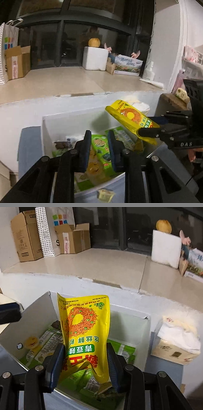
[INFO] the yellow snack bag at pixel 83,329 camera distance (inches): 4.8
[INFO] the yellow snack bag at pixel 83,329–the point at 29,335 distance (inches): 9.2
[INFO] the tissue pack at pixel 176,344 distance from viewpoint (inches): 8.4
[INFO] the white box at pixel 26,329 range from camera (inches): 9.8
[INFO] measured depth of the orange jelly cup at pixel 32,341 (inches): 10.4
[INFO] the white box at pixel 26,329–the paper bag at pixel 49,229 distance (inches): 24.8
